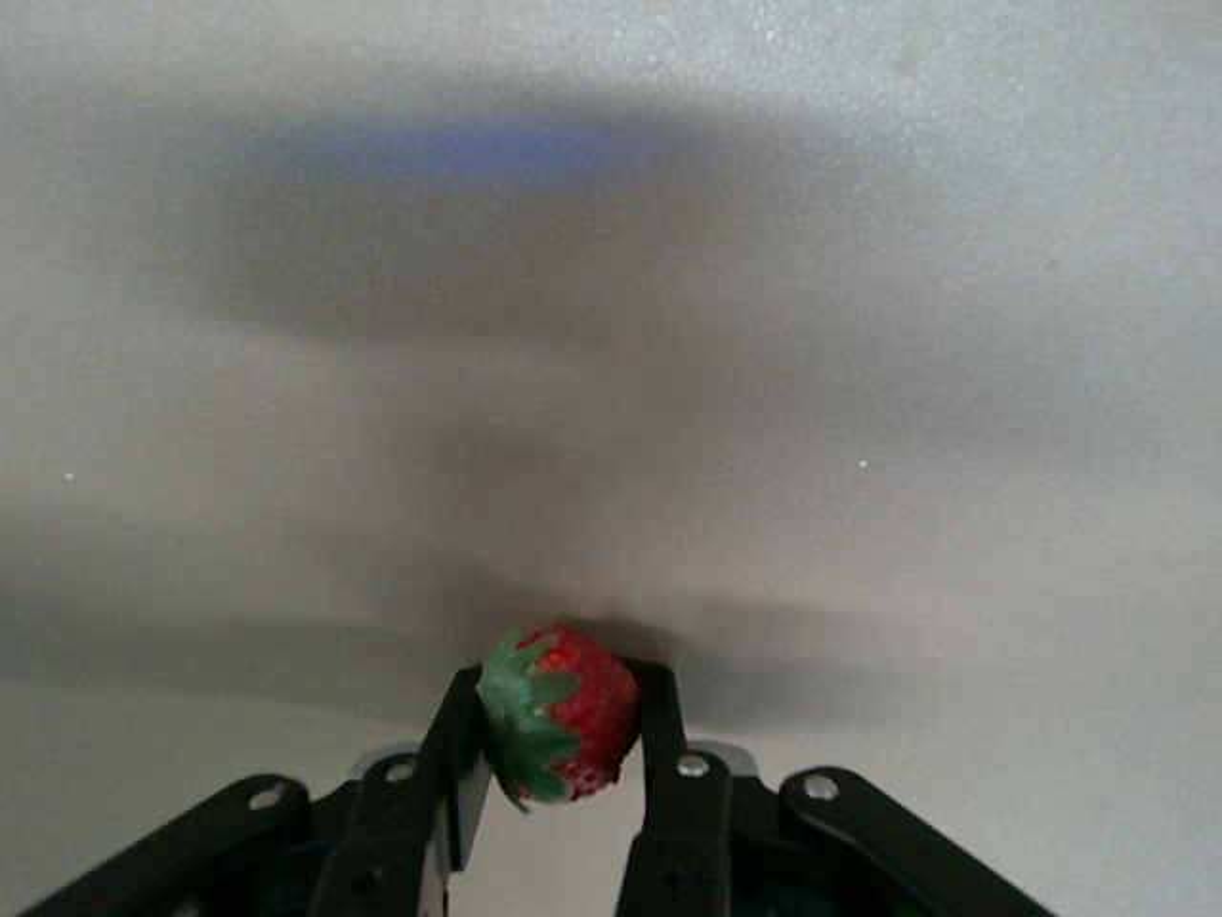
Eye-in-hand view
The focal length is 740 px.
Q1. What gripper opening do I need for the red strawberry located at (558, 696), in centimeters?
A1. Around 2.7 cm.

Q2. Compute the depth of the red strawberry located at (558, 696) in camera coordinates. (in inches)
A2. Around 5.0 in.

